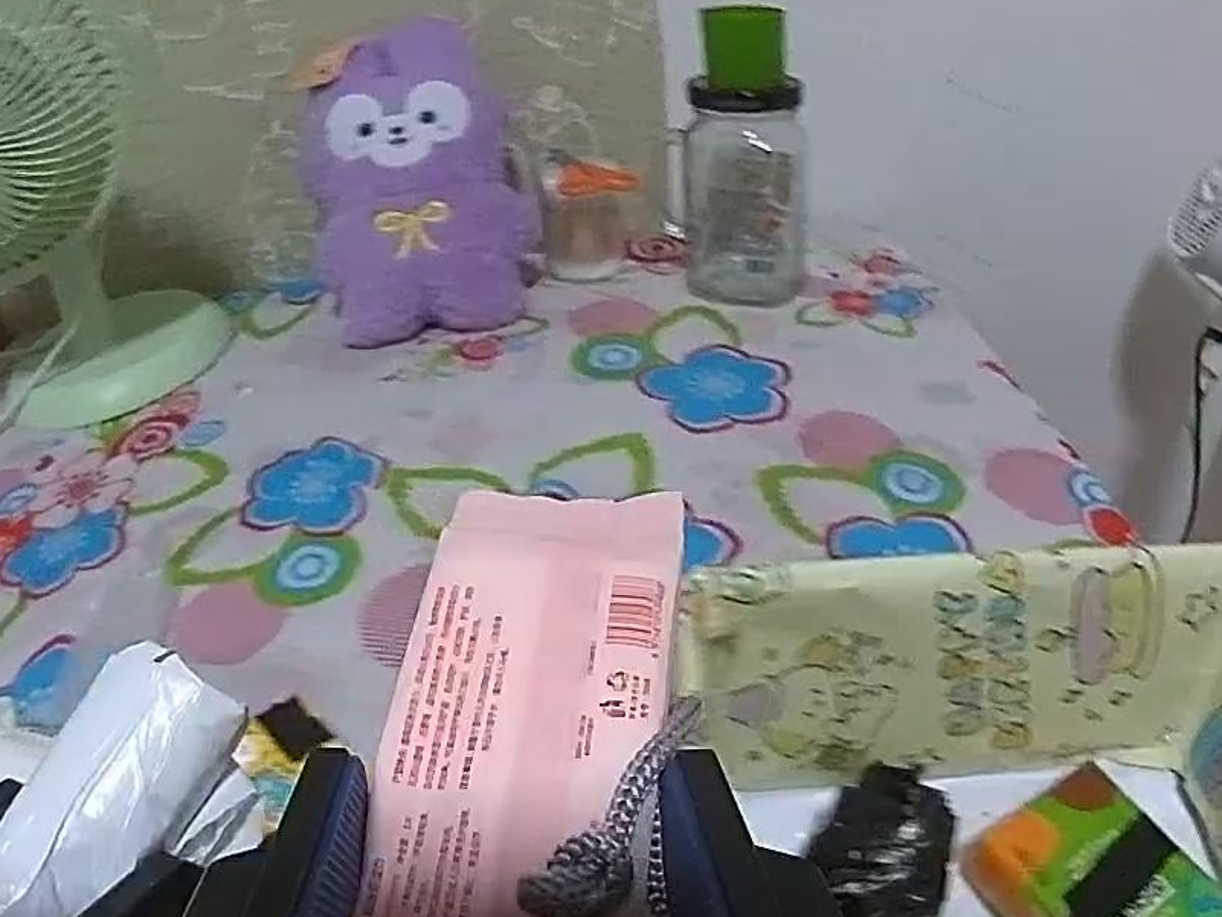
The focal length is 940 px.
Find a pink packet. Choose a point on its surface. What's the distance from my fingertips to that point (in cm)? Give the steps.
Where the fingertips would meet: pixel (517, 800), depth ~ 12.9 cm
Pink packet: pixel (537, 655), depth ~ 13.5 cm
Ahead = object depth - fingertip depth = 13.5 - 12.9 = 0.6 cm
Right of the fingertips ~ 0.3 cm
Down from the fingertips ~ -2.0 cm
Total distance = sqrt(ahead**2 + right**2 + down**2) = sqrt(0.6**2 + 0.3**2 + (-2.0)**2) = 2.1 cm
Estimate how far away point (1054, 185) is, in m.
0.65
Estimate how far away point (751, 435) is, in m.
0.46
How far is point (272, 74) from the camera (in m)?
0.61
